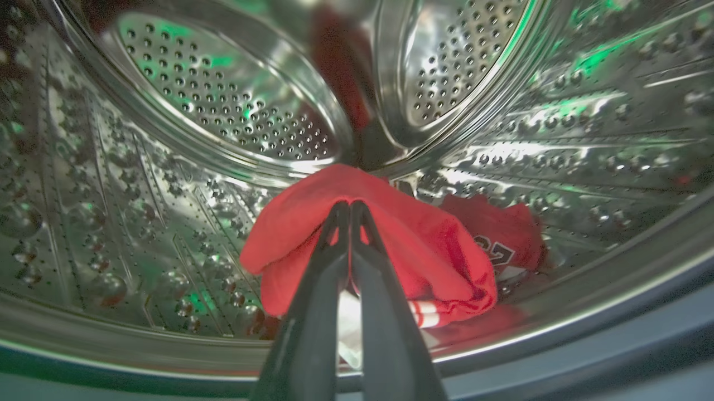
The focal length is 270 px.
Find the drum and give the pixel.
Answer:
[222, 111]

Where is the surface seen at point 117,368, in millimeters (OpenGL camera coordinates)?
(-112, -83, -125)

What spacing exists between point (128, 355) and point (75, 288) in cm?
4.2

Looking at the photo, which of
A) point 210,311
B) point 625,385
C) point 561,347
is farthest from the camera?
point 210,311

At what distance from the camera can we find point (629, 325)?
0.124 metres

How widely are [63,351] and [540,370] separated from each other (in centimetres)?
22.7

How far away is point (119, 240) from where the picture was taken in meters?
0.171

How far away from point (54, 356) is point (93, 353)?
15 millimetres

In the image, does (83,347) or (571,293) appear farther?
(571,293)

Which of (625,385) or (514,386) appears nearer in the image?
(625,385)

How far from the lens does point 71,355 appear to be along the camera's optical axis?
0.372ft

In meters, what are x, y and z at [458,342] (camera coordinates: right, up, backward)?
(0.059, -0.085, -0.155)

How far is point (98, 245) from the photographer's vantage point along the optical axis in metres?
0.156

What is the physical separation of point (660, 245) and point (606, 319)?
0.047m

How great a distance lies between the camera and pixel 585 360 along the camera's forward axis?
0.426 feet

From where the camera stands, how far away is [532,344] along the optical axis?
0.487 feet

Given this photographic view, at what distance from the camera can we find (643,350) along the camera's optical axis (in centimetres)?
11.6

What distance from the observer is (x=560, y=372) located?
0.440ft
